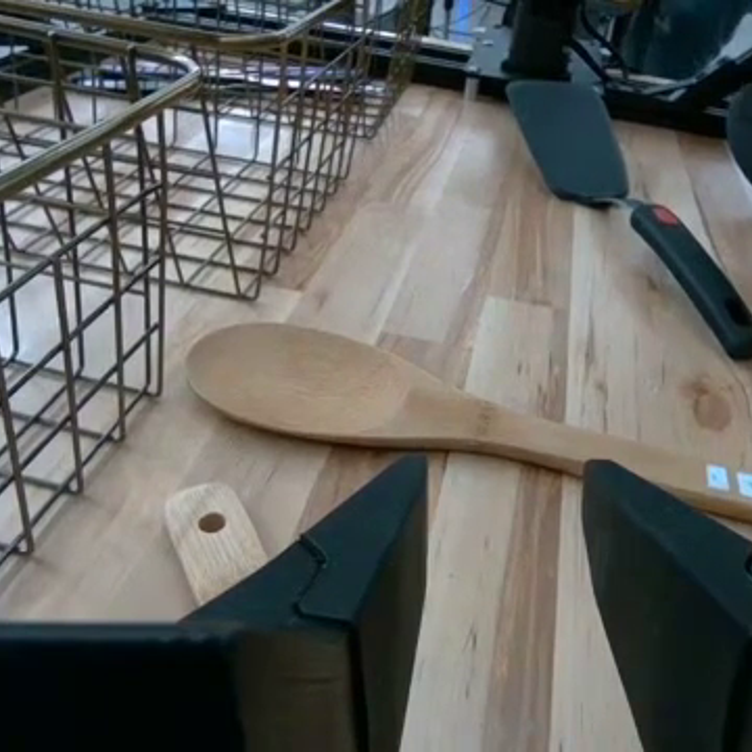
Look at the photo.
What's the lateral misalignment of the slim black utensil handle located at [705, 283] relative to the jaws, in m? right: 0.127 metres
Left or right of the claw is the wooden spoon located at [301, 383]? left
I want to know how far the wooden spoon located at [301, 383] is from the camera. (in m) 0.286 metres
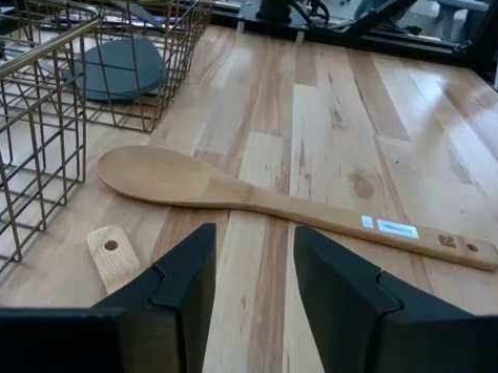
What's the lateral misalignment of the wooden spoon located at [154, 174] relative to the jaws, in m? left: 0.070 metres
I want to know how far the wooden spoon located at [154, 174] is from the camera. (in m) 0.285 metres
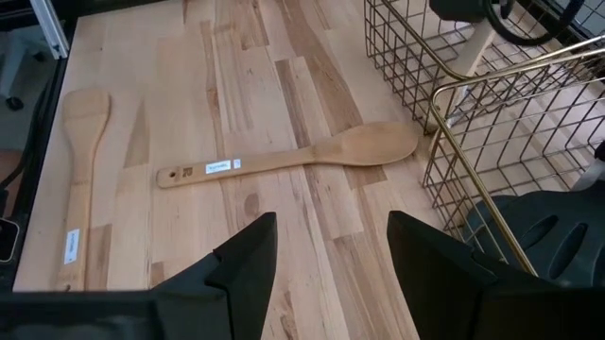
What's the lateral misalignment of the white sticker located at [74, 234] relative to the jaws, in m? left: 0.263 metres
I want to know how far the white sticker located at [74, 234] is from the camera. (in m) 0.326 metres
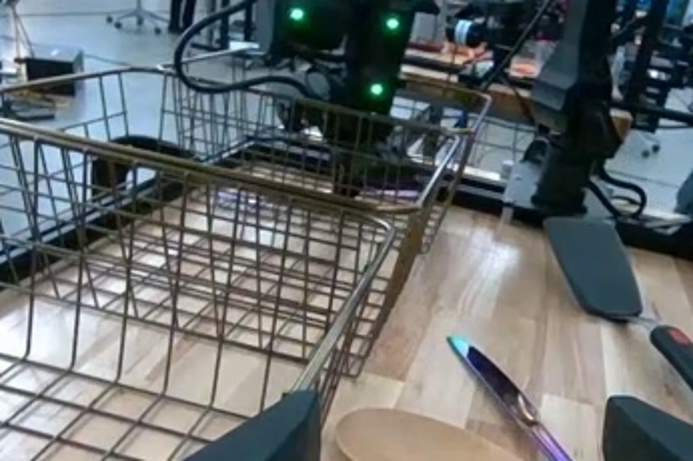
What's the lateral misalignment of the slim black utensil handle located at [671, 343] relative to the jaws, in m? right: 0.182 metres
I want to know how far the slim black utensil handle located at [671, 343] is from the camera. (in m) 0.479 metres
